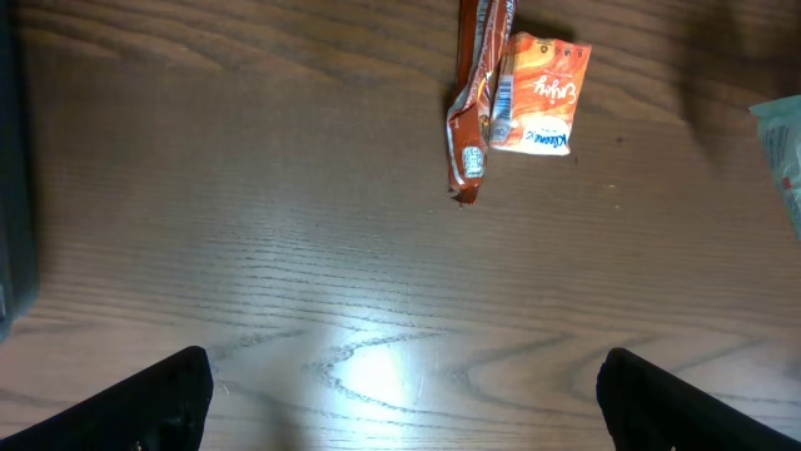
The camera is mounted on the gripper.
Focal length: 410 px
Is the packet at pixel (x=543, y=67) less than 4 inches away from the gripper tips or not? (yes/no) no
